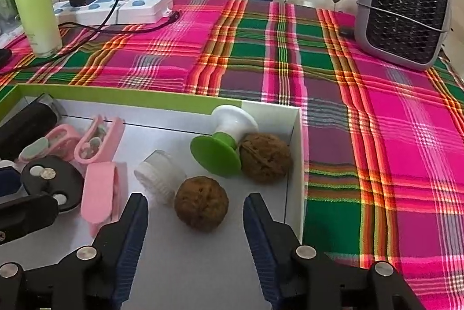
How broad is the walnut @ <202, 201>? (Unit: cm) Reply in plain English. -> The walnut @ <202, 201> is roughly 2.8 centimeters across.
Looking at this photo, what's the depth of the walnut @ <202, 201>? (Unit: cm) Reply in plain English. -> The distance between the lens and the walnut @ <202, 201> is 13.4 centimeters.
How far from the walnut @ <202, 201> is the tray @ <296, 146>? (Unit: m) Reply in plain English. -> The tray @ <296, 146> and the walnut @ <202, 201> are 0.061 meters apart.
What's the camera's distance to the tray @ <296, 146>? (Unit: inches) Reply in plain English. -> The tray @ <296, 146> is at a depth of 5.7 inches.
